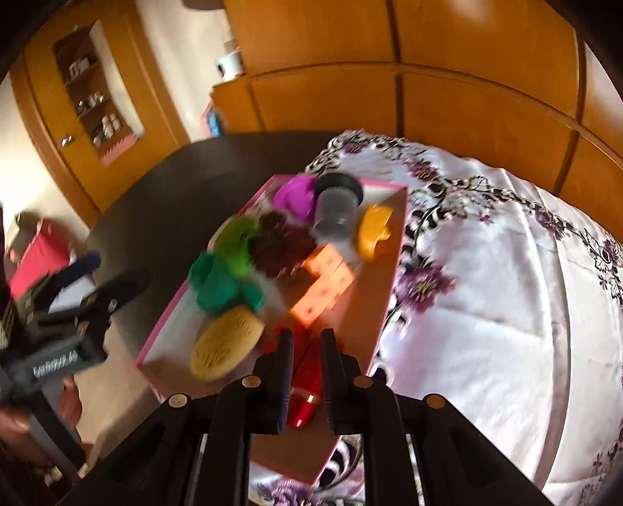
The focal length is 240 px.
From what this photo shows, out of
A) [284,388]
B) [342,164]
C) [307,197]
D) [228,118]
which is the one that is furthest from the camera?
[228,118]

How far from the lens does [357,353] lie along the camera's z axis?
0.175 m

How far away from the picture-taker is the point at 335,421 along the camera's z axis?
0.071m

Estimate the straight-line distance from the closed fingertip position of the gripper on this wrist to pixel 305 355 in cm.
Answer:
4.8

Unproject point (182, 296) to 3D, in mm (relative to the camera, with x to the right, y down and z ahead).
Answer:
(-128, 25, 223)

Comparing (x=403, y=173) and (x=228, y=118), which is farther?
(x=228, y=118)

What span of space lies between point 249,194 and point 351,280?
241 millimetres

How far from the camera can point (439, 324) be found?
0.589ft

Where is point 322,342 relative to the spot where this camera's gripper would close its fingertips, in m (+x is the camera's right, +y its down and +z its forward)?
(0.007, -0.003, -0.020)

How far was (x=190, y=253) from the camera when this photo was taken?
0.304m

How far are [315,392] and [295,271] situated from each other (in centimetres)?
10.4

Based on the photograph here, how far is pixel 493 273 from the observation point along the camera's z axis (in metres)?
0.194

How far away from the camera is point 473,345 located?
0.160 meters

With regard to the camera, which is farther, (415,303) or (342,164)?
(342,164)

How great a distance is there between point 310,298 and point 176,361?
14.9 centimetres

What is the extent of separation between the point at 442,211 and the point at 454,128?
0.255 meters

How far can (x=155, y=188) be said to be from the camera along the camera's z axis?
522mm

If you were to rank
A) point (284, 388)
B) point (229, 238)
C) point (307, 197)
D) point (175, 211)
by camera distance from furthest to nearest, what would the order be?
1. point (175, 211)
2. point (307, 197)
3. point (229, 238)
4. point (284, 388)

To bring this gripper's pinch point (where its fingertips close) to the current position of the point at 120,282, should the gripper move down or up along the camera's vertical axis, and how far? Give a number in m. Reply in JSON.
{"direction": "up", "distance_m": 0.030}

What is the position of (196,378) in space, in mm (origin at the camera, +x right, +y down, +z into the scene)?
(-100, 97, 188)

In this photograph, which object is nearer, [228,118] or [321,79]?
[321,79]

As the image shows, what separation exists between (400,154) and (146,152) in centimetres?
178.2

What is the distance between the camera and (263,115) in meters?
0.556

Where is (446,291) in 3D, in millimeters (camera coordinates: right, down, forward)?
(130, 18, 196)

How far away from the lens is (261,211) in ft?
1.021

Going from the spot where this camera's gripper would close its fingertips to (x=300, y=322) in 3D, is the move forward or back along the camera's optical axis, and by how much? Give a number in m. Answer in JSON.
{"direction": "forward", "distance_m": 0.059}

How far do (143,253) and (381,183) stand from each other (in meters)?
0.383
